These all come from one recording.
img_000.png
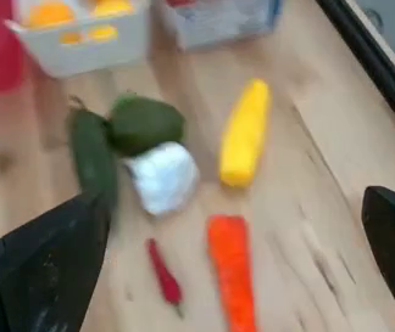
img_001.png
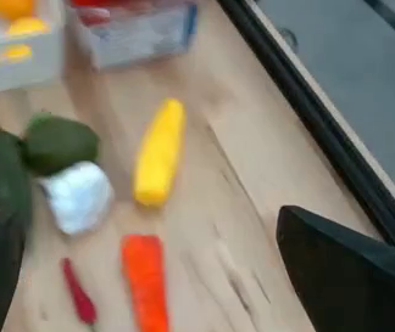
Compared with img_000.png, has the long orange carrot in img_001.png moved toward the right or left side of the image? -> Left
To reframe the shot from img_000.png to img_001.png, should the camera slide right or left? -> Right
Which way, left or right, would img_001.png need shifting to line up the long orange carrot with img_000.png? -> Right
